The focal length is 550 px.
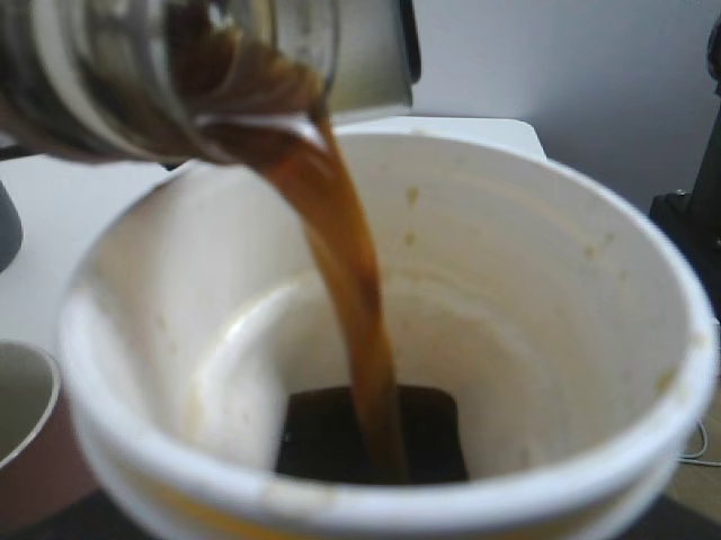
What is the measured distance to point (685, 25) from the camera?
0.59m

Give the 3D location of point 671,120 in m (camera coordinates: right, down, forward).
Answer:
(0.362, -0.152, 0.651)

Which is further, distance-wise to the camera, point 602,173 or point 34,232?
point 602,173

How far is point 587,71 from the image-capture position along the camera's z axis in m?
0.62

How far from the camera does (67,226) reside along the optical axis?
457 mm

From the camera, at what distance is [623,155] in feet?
2.23

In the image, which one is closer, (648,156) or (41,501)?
(41,501)

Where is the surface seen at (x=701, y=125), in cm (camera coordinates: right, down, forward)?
(39.7, -14.6, 65.1)

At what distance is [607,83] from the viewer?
63.1 centimetres

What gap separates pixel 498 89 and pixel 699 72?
8.52 inches

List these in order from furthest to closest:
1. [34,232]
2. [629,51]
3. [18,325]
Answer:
1. [629,51]
2. [34,232]
3. [18,325]

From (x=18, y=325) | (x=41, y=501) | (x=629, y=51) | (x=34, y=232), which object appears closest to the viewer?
(x=41, y=501)

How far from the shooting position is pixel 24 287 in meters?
0.39

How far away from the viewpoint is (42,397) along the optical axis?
21.8cm

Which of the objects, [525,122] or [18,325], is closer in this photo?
[18,325]

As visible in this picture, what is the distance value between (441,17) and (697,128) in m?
0.33

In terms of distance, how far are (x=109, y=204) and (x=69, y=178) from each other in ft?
0.24

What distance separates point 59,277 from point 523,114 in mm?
516

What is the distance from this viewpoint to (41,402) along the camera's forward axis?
21.9 cm

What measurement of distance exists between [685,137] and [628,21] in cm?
16.4

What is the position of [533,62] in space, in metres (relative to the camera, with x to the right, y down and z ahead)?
(0.193, -0.211, 0.623)

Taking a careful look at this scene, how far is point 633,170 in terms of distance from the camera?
2.268ft

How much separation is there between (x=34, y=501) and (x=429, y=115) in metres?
0.58
